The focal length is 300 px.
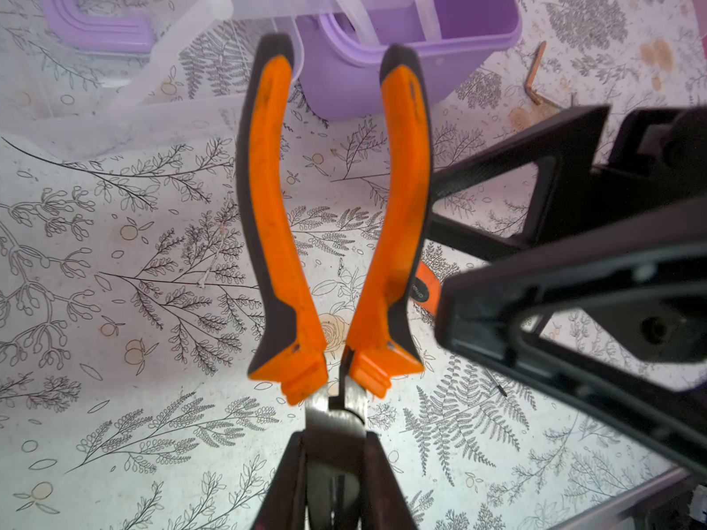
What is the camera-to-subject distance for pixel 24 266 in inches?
5.98

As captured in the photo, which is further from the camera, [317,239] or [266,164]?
[317,239]

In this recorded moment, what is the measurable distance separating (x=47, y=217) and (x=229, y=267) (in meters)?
0.101

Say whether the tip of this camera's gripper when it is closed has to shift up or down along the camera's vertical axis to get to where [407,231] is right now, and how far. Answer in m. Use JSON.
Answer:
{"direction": "up", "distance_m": 0.063}

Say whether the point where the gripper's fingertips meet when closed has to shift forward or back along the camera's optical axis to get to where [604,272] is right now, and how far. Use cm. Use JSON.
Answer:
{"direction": "back", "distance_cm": 3.9}

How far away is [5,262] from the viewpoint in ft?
0.489

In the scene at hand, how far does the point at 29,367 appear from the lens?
0.146 metres

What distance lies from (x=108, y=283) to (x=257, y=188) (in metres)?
0.152

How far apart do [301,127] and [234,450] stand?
21.5cm

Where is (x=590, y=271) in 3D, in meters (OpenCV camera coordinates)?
(0.040, 0.001, 0.053)

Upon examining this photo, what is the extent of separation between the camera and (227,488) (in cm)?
17.3

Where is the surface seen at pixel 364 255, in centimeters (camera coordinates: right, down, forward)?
(0.7, -0.7, 23.2)

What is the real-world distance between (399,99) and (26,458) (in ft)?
0.777

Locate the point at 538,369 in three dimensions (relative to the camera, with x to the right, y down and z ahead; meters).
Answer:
(0.038, 0.021, 0.063)

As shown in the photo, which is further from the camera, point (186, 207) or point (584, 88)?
point (584, 88)

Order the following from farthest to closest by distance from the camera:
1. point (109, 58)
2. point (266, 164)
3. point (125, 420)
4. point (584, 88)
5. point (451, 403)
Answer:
point (584, 88), point (451, 403), point (109, 58), point (125, 420), point (266, 164)

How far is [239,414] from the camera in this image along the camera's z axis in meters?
0.182

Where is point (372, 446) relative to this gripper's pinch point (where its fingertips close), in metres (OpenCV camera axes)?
(0.011, -0.013, -0.021)

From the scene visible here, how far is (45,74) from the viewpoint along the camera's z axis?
16.9cm

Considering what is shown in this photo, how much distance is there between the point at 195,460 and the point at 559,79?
482mm

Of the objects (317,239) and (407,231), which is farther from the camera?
(317,239)

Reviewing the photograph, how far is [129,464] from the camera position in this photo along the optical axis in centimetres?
15.6

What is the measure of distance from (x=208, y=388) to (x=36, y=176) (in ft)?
0.495

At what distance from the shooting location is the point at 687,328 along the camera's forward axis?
90 millimetres

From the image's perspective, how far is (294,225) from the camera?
0.703ft

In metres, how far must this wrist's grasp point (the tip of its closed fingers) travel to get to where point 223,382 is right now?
0.119

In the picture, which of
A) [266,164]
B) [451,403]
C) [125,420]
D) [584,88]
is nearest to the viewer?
[266,164]
